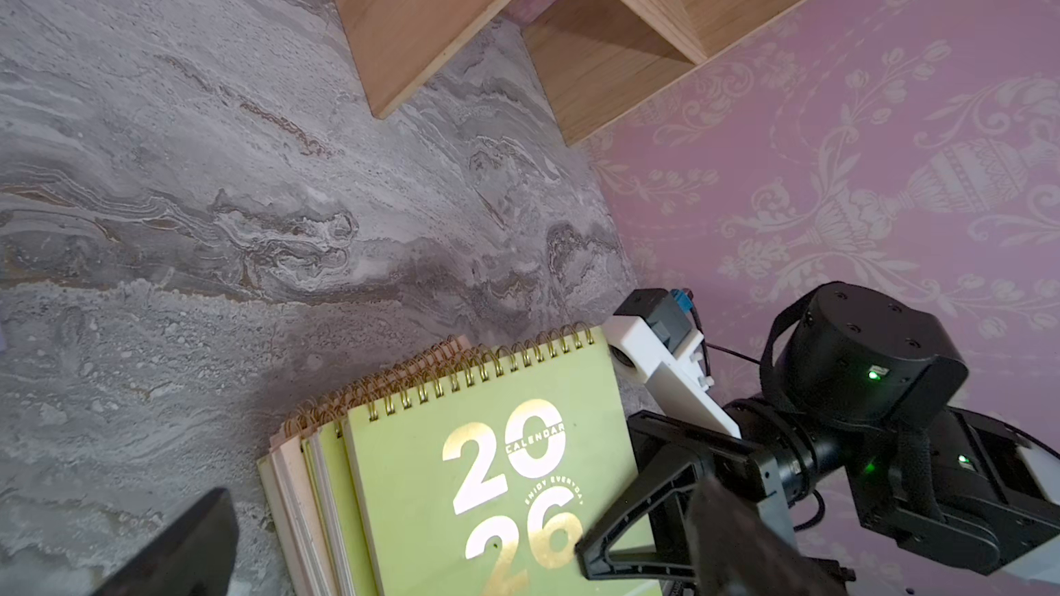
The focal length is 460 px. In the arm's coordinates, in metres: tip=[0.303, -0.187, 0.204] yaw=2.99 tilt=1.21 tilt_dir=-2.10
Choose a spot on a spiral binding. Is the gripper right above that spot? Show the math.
Spiral binding: pixel (491, 364)
Where the gripper would land: (168, 540)
Error right in the image ≈ 0.097 m
Error up in the image ≈ 0.073 m
Image right, in the arm's axes = (cos(yaw), sin(yaw)) = (cos(2.99), sin(2.99)) = (-0.989, 0.151)
Image up, in the arm's axes = (-sin(yaw), cos(yaw)) = (-0.151, -0.989)
Move = error right * image right + error up * image up = 0.097 * (-0.989, 0.151) + 0.073 * (-0.151, -0.989) = (-0.107, -0.058) m
New position = tip + move = (0.303, -0.187) + (-0.107, -0.058) = (0.196, -0.245) m
Distance to move = sqrt((-0.107)^2 + (-0.058)^2) = 0.122 m
Lined up (within 0.02 m)? 0.122 >= 0.02, so no
